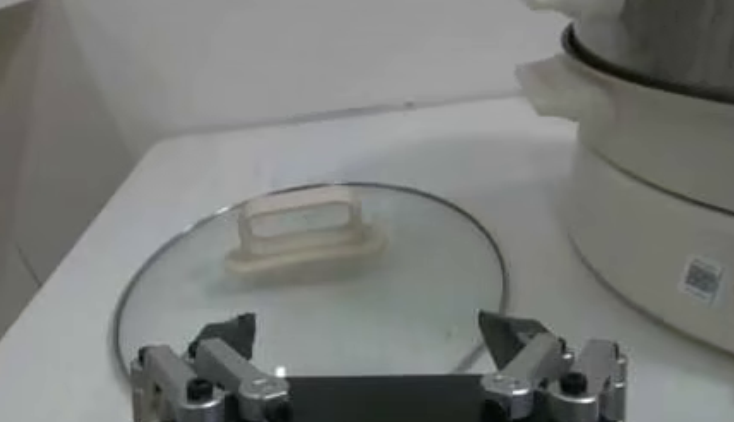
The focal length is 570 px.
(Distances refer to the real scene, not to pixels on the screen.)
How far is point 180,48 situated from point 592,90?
1.703 feet

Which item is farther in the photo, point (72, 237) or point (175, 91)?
point (72, 237)

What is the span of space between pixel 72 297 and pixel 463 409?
1.213 feet

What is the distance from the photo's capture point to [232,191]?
0.558m

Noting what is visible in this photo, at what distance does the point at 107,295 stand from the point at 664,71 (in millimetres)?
397

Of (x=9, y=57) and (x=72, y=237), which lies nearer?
(x=9, y=57)

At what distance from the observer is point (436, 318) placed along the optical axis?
0.368 m

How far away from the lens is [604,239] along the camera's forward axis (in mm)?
349

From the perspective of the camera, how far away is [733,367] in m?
0.304

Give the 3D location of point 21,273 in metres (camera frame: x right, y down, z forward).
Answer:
(-0.523, 0.095, 0.826)

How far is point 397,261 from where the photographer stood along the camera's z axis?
0.423 meters

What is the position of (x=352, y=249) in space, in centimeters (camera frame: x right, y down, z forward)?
(-1.1, 2.7, 39.6)

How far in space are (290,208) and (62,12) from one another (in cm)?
47.4

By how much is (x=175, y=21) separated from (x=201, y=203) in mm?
255

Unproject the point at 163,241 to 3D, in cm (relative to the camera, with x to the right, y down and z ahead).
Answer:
(-17.9, 2.6, 48.7)

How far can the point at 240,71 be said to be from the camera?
26.98 inches

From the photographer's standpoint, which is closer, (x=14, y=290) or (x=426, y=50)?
(x=426, y=50)

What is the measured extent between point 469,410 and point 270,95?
1.957ft

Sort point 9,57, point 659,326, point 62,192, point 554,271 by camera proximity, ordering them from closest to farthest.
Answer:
1. point 659,326
2. point 554,271
3. point 9,57
4. point 62,192

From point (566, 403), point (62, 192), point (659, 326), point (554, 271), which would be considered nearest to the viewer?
point (566, 403)

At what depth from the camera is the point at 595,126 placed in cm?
31.7

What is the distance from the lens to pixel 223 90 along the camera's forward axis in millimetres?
696

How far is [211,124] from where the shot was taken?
71.6 cm
